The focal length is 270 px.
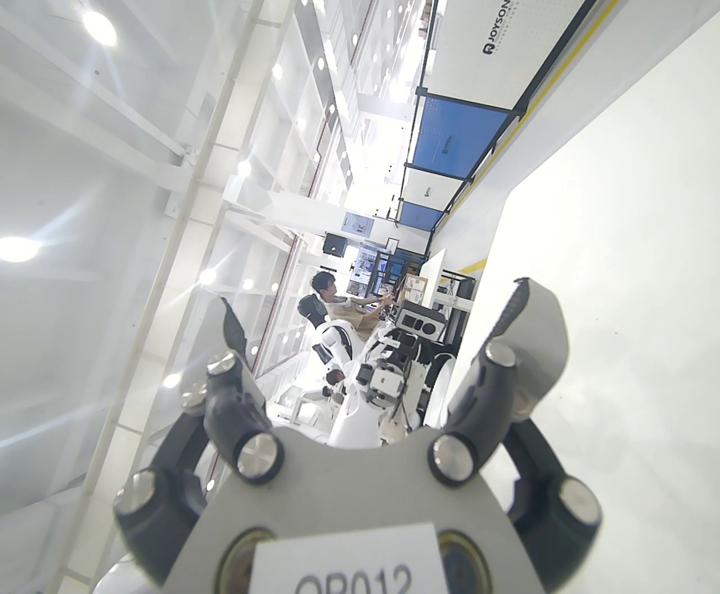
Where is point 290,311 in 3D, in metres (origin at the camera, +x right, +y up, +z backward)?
(-1.806, -0.678, -6.219)

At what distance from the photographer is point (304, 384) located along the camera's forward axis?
5.98 metres

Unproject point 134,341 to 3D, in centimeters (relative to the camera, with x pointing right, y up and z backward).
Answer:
(-302.5, -75.6, -325.9)

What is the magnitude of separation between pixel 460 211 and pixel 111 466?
5.93m

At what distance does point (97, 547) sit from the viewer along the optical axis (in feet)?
10.03

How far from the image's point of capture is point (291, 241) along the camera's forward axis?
6.17 meters

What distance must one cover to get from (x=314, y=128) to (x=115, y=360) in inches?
221.94

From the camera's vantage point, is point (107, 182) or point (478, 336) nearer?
point (478, 336)

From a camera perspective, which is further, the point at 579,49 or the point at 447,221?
the point at 447,221

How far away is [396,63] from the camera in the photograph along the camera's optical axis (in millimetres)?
5310

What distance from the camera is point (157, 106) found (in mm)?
3095

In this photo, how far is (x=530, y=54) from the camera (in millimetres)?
2001

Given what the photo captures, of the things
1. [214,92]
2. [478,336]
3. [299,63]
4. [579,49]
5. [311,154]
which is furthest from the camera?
[311,154]

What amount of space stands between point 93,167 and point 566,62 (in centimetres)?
443.7

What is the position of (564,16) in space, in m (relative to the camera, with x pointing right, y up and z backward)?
(1.353, 1.817, -1.718)

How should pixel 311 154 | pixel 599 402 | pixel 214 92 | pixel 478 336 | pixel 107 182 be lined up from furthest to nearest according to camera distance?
pixel 311 154 → pixel 214 92 → pixel 107 182 → pixel 478 336 → pixel 599 402

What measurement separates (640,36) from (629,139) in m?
1.70

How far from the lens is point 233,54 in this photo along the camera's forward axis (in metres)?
3.87

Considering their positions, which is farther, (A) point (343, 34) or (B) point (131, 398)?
(A) point (343, 34)

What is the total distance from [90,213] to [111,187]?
0.36 metres

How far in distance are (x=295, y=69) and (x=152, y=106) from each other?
119.49 inches

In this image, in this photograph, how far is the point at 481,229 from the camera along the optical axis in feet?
9.00

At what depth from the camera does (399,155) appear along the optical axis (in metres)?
5.63
